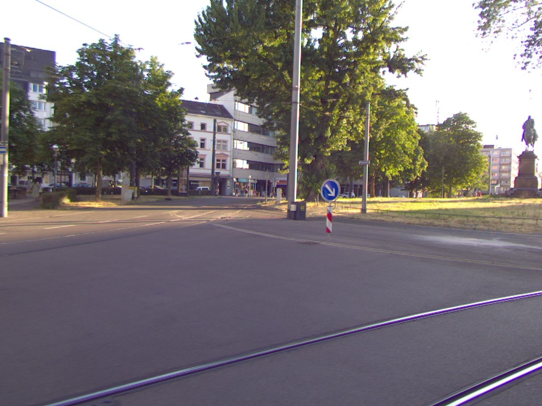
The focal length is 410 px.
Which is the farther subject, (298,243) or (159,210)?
(159,210)

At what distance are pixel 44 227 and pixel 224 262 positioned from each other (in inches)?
326

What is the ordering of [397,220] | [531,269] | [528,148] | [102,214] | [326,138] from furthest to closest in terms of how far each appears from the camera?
1. [528,148]
2. [326,138]
3. [397,220]
4. [102,214]
5. [531,269]

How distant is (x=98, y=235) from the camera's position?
11.5 metres

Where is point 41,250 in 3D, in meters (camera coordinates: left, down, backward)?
(4.89, 0.97, -8.63)

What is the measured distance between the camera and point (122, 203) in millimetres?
29822

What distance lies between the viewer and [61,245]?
9.45 meters

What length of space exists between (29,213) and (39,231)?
837cm

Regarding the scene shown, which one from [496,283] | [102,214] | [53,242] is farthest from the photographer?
[102,214]

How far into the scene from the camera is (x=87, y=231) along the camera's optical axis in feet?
40.1

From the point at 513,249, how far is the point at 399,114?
40.5 m

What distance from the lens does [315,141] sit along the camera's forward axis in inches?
1286

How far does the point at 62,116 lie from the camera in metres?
28.9

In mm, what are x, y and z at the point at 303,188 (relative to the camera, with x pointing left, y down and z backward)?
(-2807, -1177, -35079)

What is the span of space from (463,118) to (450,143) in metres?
4.70

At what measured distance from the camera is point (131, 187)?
3558 centimetres

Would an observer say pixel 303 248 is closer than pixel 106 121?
Yes

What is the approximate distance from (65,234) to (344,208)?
1930cm

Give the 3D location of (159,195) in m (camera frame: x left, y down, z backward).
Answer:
(11.99, -0.73, -43.64)

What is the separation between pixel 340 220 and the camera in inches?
791

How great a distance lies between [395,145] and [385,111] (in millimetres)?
3927

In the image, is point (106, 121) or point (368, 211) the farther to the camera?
point (106, 121)

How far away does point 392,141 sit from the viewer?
47.6m
